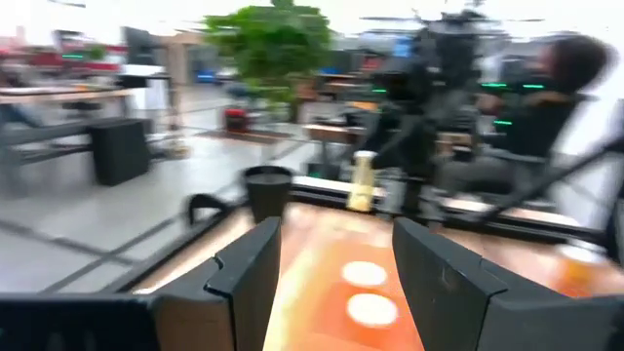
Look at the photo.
Prompt: Range to pixel (x=267, y=222) (feet)?
Response: 0.3

Prompt: Checking: how far is pixel (x=194, y=43) from my camera right now (feet)?
Response: 16.1

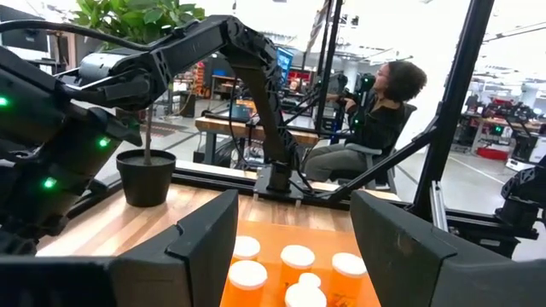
Prompt: Range to pixel (x=292, y=189) (feet)?
Response: 2.4

Prompt: Checking: how far is pixel (x=93, y=93) from my camera right now (feet)?
Response: 0.8

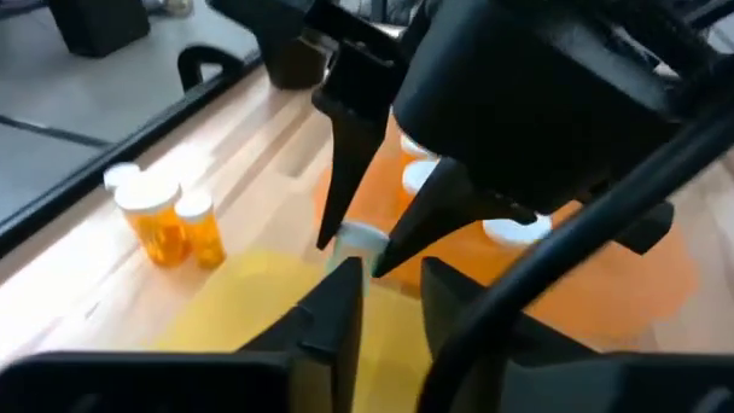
Prompt: Range to pixel (x=434, y=224) (feet)?
Response: 0.5

Prompt: Checking: how far is pixel (x=299, y=56) from my camera right now (feet)?
Response: 1.8

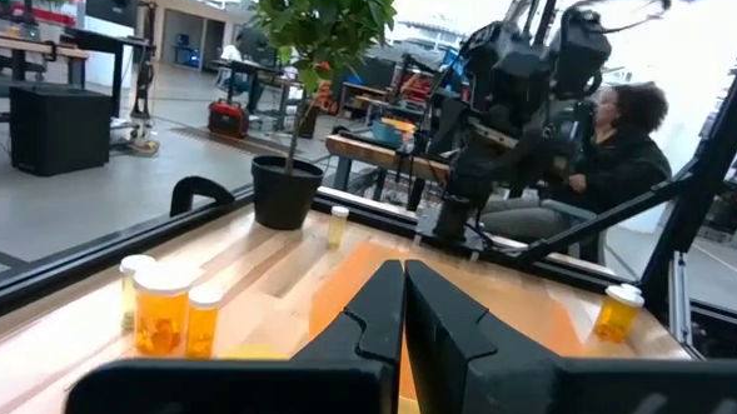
Prompt: Range to pixel (x=51, y=273) (feet)?
Response: 1.3

Prompt: Checking: how far is pixel (x=78, y=253) from my camera right now (feet)?
Response: 1.4

